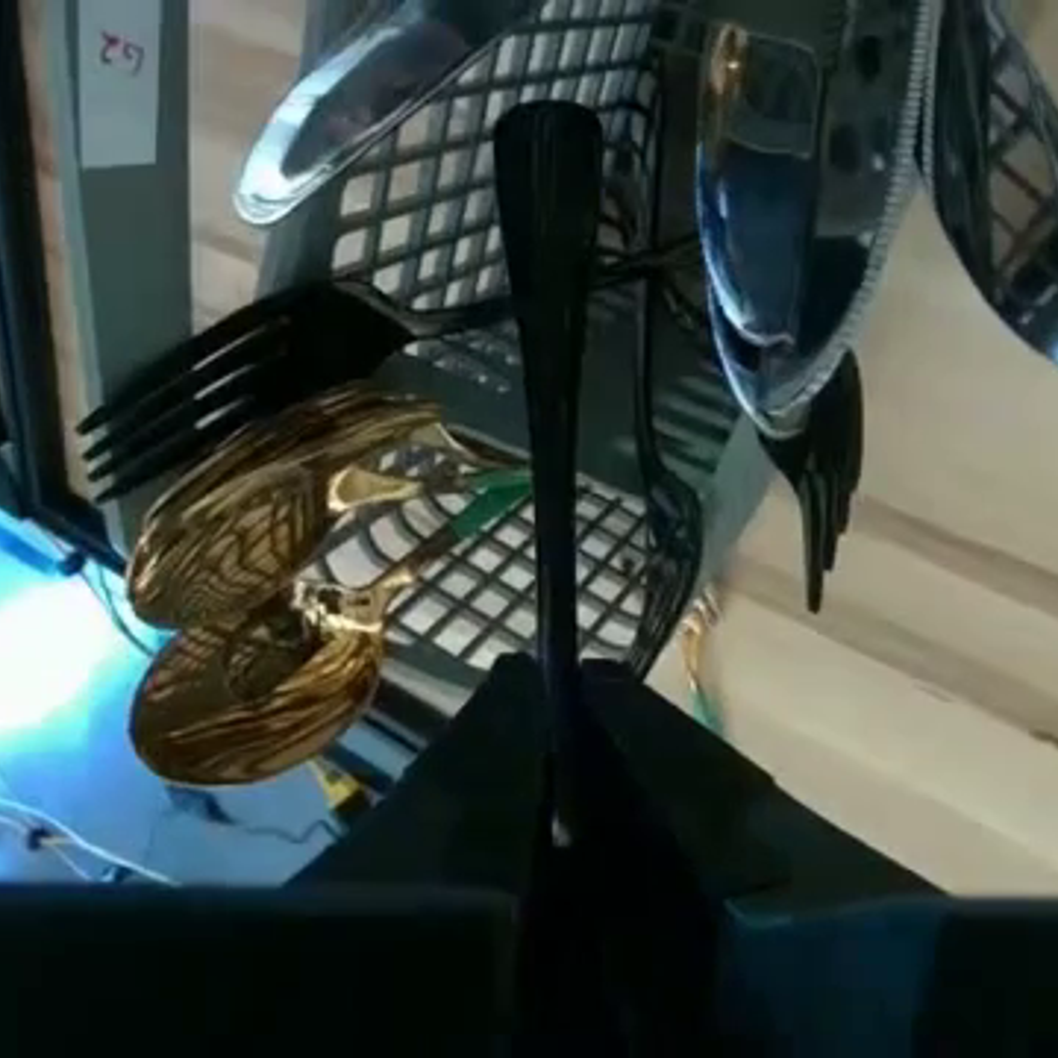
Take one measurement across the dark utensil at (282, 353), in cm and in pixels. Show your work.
Actual span ≈ 2.1 cm
Opposite edges: (258, 300), (302, 397)
Span in pixels = √((302 − 258)² + (397 − 300)²) = 107 px
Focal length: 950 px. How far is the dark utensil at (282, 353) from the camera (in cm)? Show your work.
Distance from the camera = focal length × actual span ÷ span in pixels = 950 × 2.1 ÷ 107 = 18.6 cm
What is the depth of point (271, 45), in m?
0.360
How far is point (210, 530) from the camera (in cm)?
18.4
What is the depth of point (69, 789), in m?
2.651
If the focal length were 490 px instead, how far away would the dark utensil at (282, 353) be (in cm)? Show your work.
Distance from the camera = focal length × actual span ÷ span in pixels = 490 × 2.1 ÷ 107 = 9.6 cm
